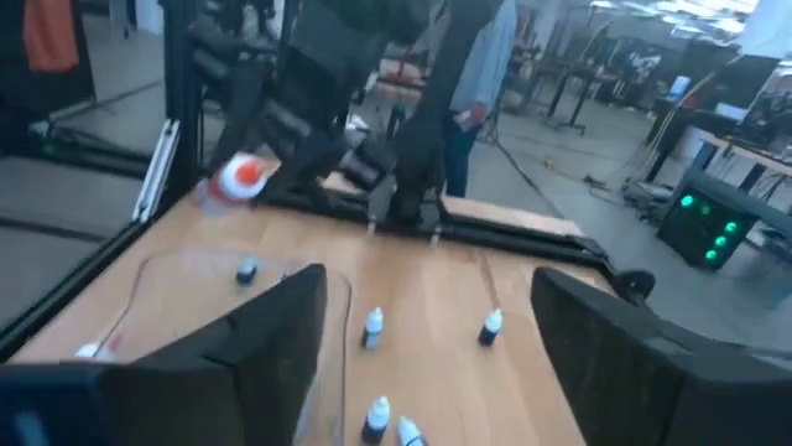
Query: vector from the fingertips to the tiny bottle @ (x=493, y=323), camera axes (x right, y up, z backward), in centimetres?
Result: (10.3, -10.1, -36.3)
